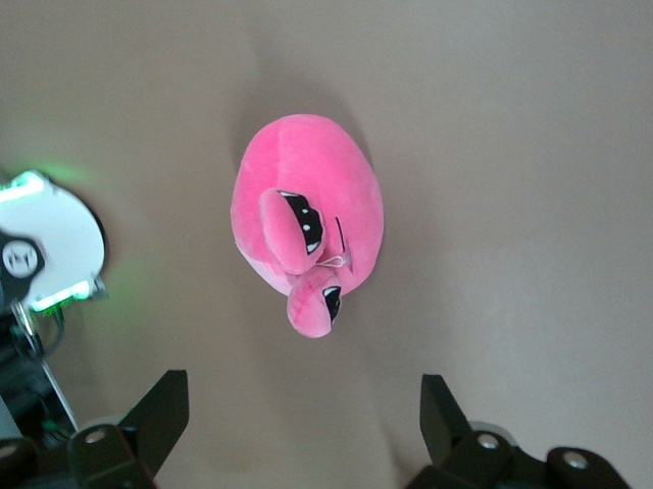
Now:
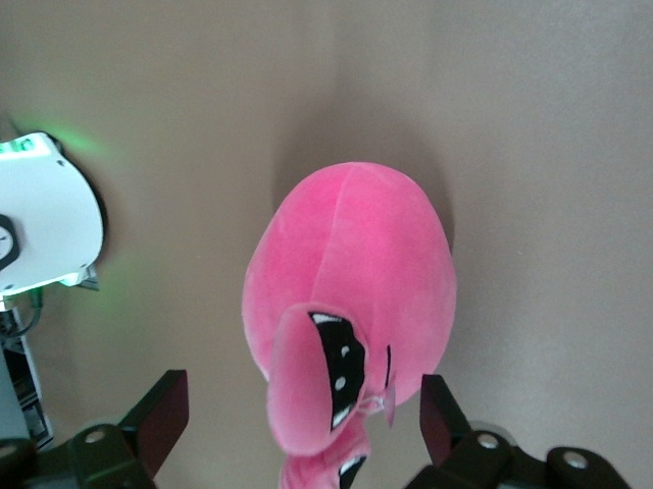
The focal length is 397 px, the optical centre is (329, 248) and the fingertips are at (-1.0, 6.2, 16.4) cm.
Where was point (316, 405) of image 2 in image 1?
[293, 233]
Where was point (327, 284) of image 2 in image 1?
[285, 184]
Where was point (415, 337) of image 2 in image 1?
[354, 211]
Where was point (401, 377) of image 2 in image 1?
[353, 243]
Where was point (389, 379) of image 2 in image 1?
[344, 244]
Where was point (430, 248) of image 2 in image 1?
[348, 154]
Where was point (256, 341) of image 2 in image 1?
[249, 245]
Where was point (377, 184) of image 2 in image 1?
[303, 122]
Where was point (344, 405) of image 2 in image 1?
[313, 242]
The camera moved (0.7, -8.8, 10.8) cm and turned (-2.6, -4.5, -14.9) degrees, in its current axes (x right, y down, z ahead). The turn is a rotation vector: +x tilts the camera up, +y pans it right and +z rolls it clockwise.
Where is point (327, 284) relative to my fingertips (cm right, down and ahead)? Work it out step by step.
Match in image 1: (285, 184)
Lens distortion: small
With the camera's turn undone = (285, 184) rotated by (2.6, 4.5, 14.9) degrees = (336, 161)
Parallax in y = 161 - 284 = -123 px
Pixels from centre = 161 - 248 = -87 px
Depth = (focal length * move down - pixels from centre * move ahead) / parallax = (397 * (-8.8) - (-87) * 10.8) / (-123) = (-3493.6 - (-939.6)) / (-123) = -2554 / (-123) = 20.8 cm
Right of the camera = (x - centre x) * depth / focal length = (327 - 329) * 20.8 / 397 = -0.1 cm
Down from the camera = (y - centre y) * depth / focal length = (284 - 248) * 20.8 / 397 = 1.9 cm
From the fingertips = (right, down, depth) - fingertips = (-0.1, 1.9, 20.8) - (-1.0, 6.2, 16.4) = (0.9, -4.3, 4.4) cm
Between the fingers? no
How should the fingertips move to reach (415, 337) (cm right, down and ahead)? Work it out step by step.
Match in image 1: (354, 211)
Lens distortion: small
With the camera's turn undone = (354, 211) rotated by (2.6, 4.5, 14.9) degrees = (397, 204)
Parallax in y = 204 - 337 = -133 px
Pixels from centre = 204 - 248 = -44 px
Depth = (focal length * move down - pixels from centre * move ahead) / parallax = (397 * (-8.8) - (-44) * 10.8) / (-133) = (-3493.6 - (-475.2)) / (-133) = -3018.4 / (-133) = 22.7 cm
Right of the camera = (x - centre x) * depth / focal length = (415 - 329) * 22.7 / 397 = 4.9 cm
Down from the camera = (y - centre y) * depth / focal length = (337 - 248) * 22.7 / 397 = 5.1 cm
From the fingertips = (right, down, depth) - fingertips = (4.9, 5.1, 22.7) - (-1.0, 6.2, 16.4) = (5.9, -1.1, 6.3) cm
Between the fingers? no
